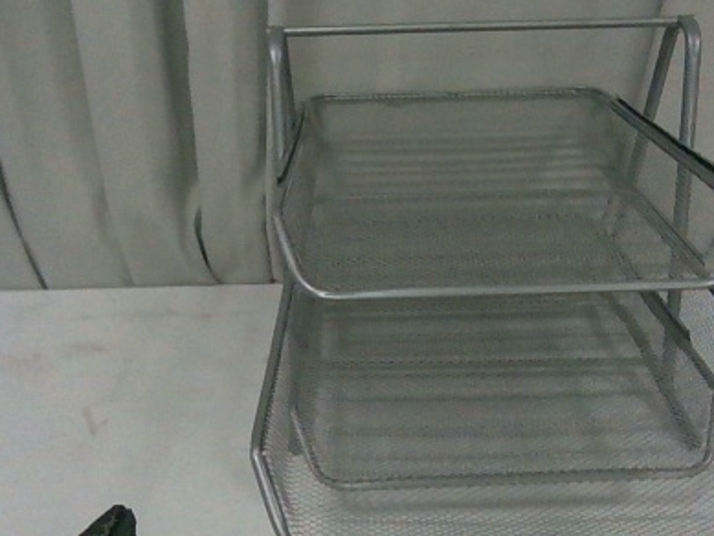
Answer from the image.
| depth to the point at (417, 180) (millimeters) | 716 |
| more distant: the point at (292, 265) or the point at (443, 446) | point at (443, 446) |
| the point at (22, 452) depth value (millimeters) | 521 |
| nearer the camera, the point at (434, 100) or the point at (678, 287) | point at (678, 287) |
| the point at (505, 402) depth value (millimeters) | 560 |
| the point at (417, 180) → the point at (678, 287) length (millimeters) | 357 |
